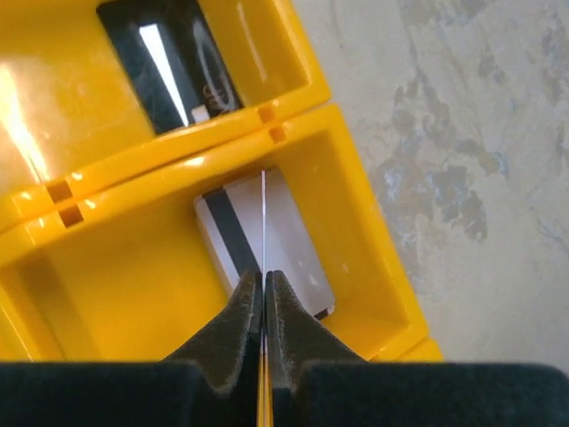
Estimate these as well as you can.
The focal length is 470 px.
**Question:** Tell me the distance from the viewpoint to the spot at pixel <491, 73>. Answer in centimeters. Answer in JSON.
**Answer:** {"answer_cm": 36.5}

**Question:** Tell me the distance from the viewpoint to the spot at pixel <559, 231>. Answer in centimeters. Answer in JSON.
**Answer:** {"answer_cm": 37.9}

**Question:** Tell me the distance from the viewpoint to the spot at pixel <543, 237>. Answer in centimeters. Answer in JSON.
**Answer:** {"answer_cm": 37.1}

